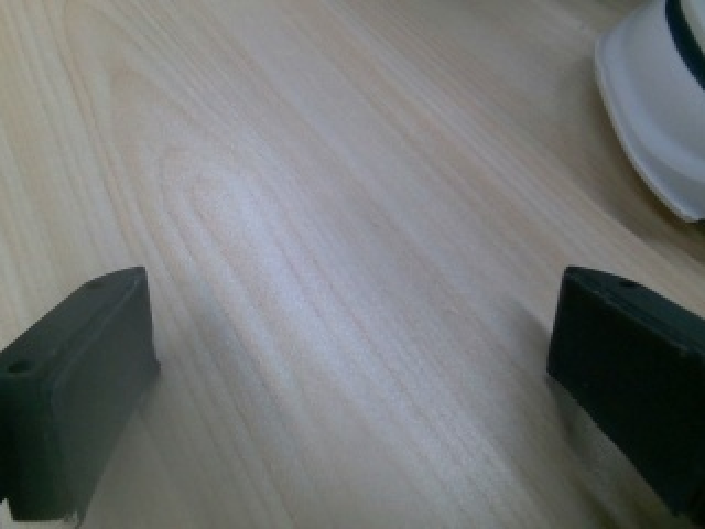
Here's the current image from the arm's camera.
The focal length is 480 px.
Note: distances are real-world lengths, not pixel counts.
Between the spot at (x=569, y=109) and the spot at (x=485, y=181), the distance is 4 cm.
The estimated distance from the spot at (x=245, y=78) to the spot at (x=131, y=439) is 10 cm.
The camera is separated from the spot at (x=331, y=175) by 12 cm.
